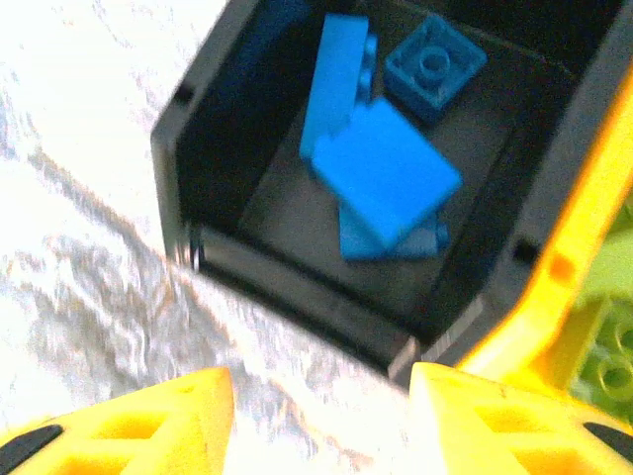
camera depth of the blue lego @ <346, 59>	6 inches
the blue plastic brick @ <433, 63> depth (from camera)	7 inches
